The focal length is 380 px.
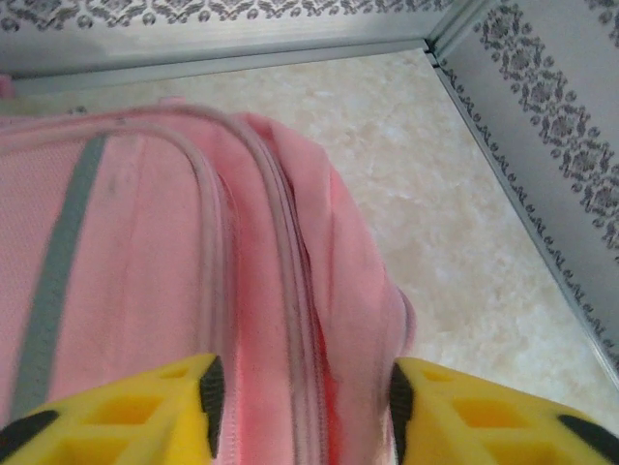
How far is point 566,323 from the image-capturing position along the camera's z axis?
521mm

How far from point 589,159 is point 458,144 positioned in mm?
180

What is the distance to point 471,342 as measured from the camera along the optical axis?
0.450 meters

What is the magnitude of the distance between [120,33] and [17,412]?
35.6 cm

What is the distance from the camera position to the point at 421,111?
55.5 cm

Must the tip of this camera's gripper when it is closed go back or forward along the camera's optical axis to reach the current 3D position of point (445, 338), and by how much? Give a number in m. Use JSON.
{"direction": "forward", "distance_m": 0.345}

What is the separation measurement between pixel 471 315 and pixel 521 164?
0.997 feet

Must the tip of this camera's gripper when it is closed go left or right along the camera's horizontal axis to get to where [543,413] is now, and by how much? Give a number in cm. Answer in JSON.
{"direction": "right", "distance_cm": 4.1}

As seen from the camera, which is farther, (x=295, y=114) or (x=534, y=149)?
(x=534, y=149)

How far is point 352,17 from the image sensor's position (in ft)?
1.708

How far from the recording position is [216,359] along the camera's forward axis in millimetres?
89

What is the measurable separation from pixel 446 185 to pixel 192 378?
507mm

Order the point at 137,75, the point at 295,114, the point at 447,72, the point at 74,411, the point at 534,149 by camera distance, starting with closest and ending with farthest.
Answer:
the point at 74,411, the point at 137,75, the point at 295,114, the point at 534,149, the point at 447,72

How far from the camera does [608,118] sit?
0.502 metres

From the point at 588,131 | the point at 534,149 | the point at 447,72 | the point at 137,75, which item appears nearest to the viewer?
the point at 137,75

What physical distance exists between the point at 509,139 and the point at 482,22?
189 mm

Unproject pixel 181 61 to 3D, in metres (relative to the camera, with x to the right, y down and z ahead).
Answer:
(-0.142, -0.203, 0.442)

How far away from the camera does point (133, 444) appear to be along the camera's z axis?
56 millimetres

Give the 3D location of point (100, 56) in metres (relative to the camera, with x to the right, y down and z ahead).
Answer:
(-0.214, -0.188, 0.396)

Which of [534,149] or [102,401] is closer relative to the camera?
[102,401]

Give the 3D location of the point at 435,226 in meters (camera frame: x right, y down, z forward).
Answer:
(0.171, -0.012, 0.491)

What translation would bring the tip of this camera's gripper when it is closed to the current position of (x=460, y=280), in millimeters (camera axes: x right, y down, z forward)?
(197, 22, 382)

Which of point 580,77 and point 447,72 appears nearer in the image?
point 580,77

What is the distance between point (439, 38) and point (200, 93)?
1.460ft

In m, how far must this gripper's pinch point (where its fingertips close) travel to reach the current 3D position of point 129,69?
0.425

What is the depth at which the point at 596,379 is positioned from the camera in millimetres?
507

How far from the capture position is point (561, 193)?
0.580 m
